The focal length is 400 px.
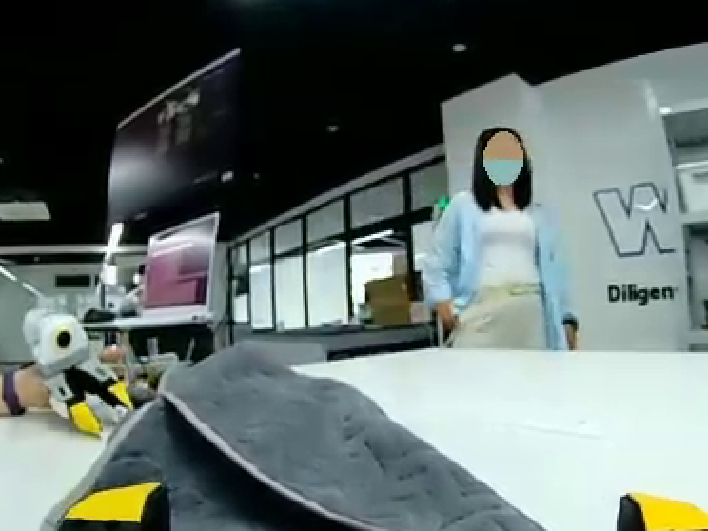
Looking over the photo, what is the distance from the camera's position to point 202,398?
242 millimetres

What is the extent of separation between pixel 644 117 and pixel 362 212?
3.390m

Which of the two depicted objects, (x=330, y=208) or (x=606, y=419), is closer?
(x=606, y=419)

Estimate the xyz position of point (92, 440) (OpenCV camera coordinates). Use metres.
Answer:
(-0.282, 0.172, 0.332)

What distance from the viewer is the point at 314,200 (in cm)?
553.8

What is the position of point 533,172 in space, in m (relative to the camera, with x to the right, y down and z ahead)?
(1.246, -0.688, 2.605)

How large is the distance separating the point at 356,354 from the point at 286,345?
17.70 inches

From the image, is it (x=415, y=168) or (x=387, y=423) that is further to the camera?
(x=415, y=168)

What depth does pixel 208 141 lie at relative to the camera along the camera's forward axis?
88.0 centimetres

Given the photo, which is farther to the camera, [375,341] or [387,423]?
[375,341]

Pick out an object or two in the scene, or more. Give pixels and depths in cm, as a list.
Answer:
- towel (364, 524): 15.1 cm

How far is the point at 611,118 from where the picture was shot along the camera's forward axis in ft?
7.254

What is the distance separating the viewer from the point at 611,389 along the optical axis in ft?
1.474

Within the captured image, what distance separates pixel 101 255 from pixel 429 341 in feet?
16.725

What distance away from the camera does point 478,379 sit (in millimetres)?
631

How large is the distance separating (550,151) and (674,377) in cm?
249.6

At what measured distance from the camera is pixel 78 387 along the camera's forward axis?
0.411 meters

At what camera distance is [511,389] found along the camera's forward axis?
535 millimetres
